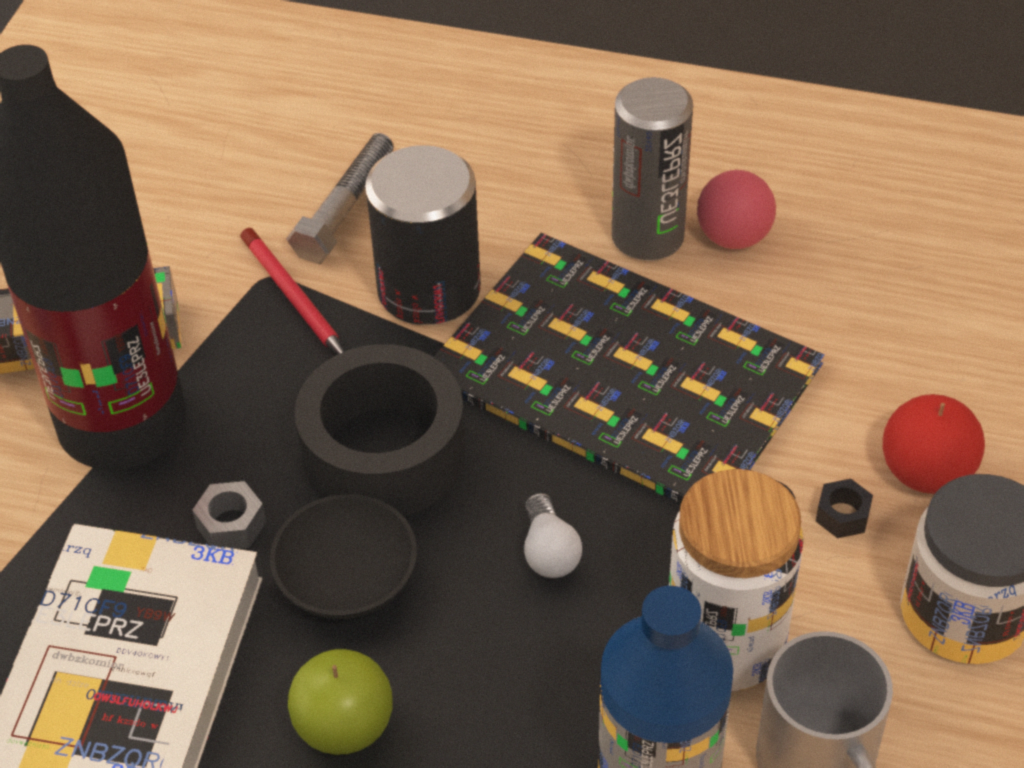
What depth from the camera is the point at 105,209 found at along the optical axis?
3.579 feet

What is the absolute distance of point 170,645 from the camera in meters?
1.127

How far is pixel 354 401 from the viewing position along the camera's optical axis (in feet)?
4.148

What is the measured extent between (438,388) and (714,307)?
218 millimetres

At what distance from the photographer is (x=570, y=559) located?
3.826 feet

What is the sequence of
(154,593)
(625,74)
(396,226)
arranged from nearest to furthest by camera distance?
(154,593), (396,226), (625,74)

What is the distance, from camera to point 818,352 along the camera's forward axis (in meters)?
1.292

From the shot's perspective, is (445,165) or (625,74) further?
(625,74)

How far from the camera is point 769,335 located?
51.28 inches

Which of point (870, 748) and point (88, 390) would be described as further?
point (88, 390)

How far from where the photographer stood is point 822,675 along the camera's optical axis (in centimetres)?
109.4

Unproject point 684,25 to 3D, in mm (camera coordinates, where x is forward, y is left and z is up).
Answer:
(2579, -236, 490)

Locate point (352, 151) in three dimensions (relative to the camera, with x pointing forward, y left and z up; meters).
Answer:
(1.447, 0.122, 0.178)

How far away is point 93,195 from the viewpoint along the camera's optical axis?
1080 mm

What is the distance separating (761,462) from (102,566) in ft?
1.407

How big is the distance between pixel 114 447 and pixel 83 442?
0.020 metres

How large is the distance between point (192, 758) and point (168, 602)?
10.1cm
